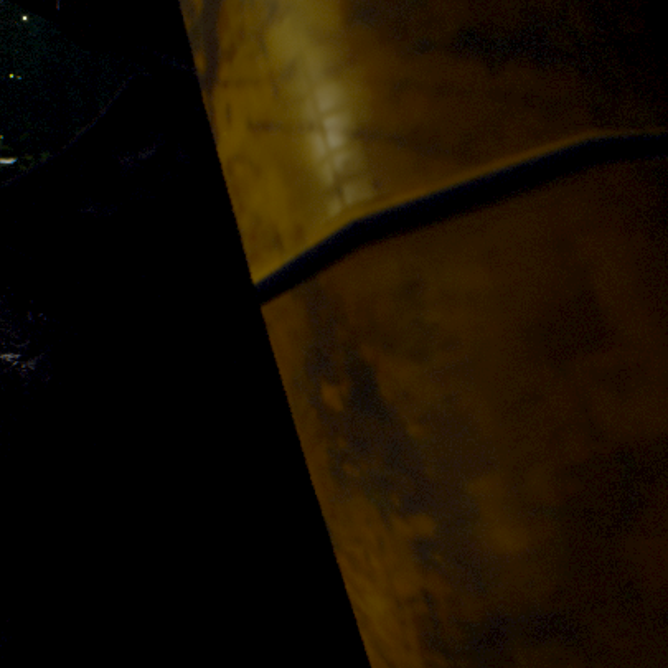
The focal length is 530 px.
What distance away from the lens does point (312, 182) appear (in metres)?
0.38

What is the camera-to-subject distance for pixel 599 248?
1.05 ft

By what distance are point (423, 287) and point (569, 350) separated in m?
0.10

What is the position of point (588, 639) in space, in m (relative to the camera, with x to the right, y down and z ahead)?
(0.17, 0.20, 0.32)

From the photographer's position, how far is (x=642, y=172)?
34 cm

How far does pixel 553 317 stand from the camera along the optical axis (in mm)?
325

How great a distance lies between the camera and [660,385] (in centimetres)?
31

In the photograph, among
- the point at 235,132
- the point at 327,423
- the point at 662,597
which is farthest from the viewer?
the point at 235,132

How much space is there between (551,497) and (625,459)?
50 mm

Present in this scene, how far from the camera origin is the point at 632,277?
1.04 feet

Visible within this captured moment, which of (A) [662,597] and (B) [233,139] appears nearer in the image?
(A) [662,597]

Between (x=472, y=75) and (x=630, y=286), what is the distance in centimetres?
16

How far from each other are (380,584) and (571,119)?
35cm

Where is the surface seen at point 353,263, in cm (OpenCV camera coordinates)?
(1, -5, 36)

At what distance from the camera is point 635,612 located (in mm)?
313

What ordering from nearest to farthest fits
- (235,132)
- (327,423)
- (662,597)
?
(662,597)
(327,423)
(235,132)

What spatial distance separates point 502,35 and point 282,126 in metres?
0.15

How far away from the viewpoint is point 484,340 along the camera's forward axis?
1.10 feet

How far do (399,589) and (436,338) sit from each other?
0.20m

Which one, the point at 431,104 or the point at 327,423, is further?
the point at 327,423

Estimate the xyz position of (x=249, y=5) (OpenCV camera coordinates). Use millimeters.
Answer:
(-59, -231, 407)

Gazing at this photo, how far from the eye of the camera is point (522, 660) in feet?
1.07
